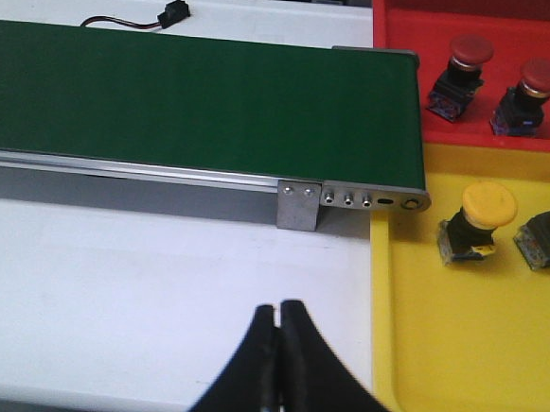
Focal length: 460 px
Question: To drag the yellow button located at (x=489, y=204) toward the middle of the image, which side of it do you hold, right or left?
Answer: left

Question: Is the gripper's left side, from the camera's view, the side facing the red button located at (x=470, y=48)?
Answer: no

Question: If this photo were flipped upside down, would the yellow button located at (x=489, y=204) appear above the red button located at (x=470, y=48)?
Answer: yes

